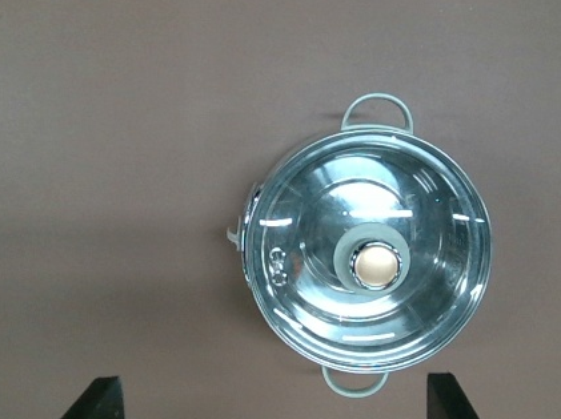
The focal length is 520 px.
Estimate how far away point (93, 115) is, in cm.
61.4
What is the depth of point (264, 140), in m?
0.620
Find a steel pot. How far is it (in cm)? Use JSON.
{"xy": [361, 240], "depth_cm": 45.8}
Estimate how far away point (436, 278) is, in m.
0.561
